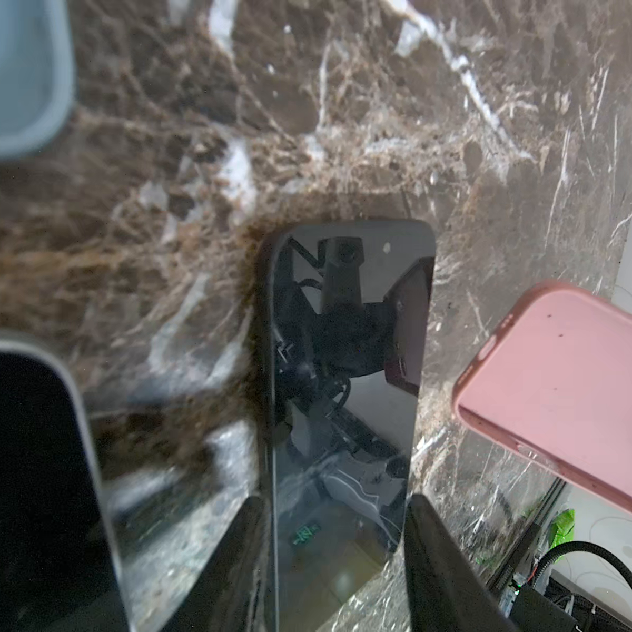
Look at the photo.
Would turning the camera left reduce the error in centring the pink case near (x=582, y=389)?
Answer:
No
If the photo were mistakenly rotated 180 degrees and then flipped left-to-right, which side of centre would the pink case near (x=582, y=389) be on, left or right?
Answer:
Right
